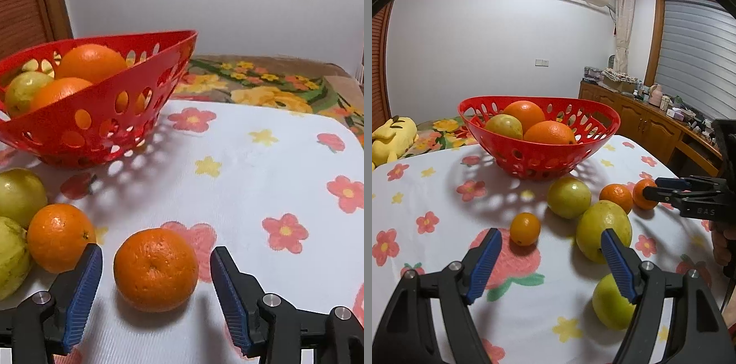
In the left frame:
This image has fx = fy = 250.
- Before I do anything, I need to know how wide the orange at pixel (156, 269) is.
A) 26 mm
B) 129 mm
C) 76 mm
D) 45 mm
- D)
